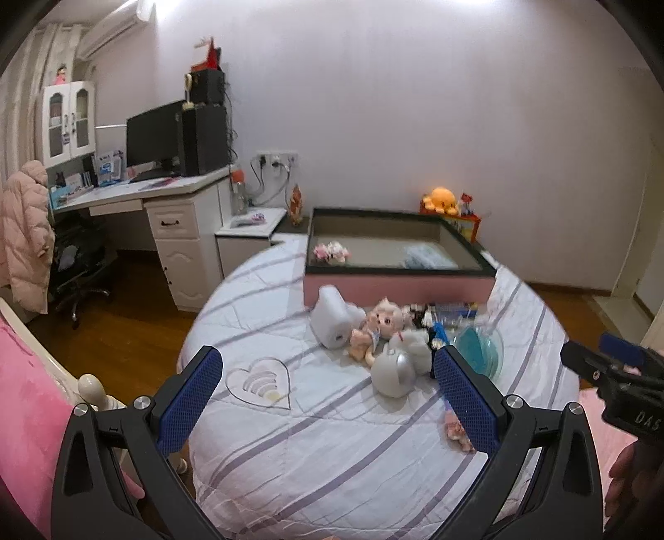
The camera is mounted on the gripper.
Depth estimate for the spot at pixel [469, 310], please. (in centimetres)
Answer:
Approx. 31.2 centimetres.
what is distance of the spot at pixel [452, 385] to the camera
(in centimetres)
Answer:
Approx. 8.2 centimetres.
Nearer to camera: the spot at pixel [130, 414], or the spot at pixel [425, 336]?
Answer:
The spot at pixel [130, 414].
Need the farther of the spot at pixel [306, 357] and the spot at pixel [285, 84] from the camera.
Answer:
The spot at pixel [285, 84].
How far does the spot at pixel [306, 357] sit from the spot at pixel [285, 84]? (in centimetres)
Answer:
Approx. 146.2 centimetres.
